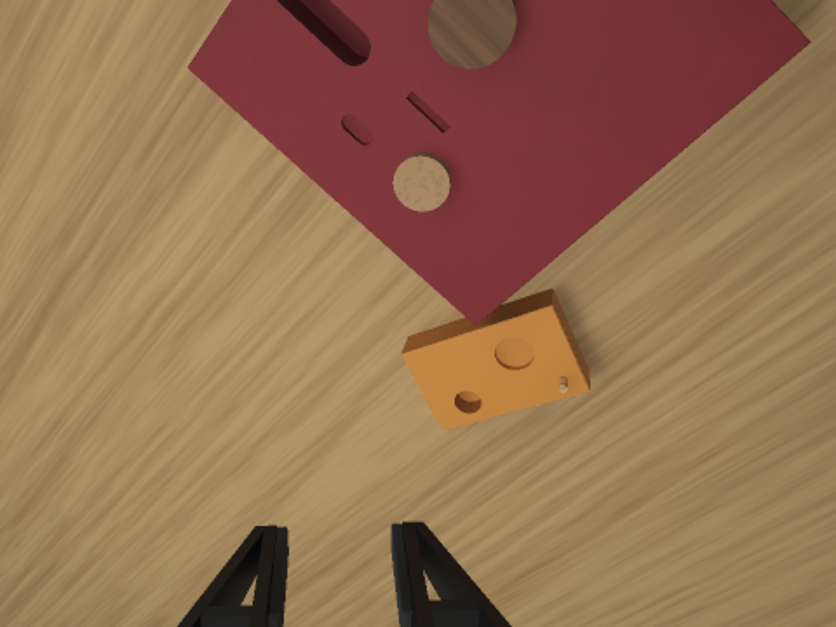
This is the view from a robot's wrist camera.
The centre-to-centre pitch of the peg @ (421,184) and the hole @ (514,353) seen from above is 9.8cm.
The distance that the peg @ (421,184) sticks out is 0.6cm.
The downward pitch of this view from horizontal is 60°.
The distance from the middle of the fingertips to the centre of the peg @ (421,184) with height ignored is 3.6cm.
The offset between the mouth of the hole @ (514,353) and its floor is 0.3cm.
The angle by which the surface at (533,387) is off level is 0°.
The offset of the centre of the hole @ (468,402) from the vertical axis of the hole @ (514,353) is 3.8cm.
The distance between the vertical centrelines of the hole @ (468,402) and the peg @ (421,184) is 12.2cm.
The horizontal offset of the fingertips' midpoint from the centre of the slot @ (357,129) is 5.6cm.
